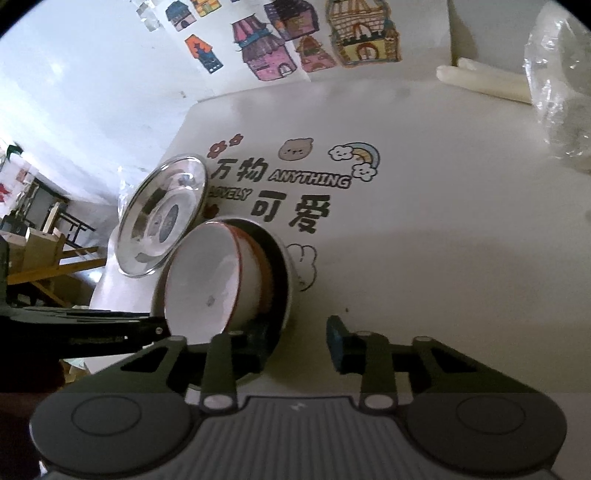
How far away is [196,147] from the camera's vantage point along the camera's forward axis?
37.3 cm

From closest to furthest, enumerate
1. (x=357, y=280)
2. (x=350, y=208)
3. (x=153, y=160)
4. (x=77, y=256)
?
(x=357, y=280) → (x=350, y=208) → (x=153, y=160) → (x=77, y=256)

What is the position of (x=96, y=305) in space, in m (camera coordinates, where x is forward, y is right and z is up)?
(0.339, -0.323, -0.080)

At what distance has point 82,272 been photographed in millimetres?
1675

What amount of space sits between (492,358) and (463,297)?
0.161 feet

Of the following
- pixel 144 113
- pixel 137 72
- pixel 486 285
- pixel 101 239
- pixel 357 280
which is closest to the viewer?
pixel 486 285

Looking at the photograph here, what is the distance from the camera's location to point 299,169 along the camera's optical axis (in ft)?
0.877

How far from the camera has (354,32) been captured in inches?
9.27

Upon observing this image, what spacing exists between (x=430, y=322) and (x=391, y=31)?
299mm

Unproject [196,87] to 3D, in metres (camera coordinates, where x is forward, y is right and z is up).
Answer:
(0.408, -0.191, 0.310)

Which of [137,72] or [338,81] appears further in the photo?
[137,72]

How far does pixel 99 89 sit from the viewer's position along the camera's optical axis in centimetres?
45.2

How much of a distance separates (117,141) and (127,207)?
2.059ft

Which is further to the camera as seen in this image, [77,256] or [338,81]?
[77,256]

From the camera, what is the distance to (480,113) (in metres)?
0.205

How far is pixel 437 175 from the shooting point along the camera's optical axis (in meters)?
0.204

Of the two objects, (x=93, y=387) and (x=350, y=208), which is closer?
(x=93, y=387)

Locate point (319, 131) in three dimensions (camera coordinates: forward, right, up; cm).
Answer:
(27.9, 2.2, 13.6)

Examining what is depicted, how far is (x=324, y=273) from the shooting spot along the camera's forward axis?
0.213m

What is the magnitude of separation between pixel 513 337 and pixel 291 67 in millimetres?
402

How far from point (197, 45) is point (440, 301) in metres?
0.462

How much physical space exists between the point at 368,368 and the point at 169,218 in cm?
31.3

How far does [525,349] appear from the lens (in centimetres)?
12.8
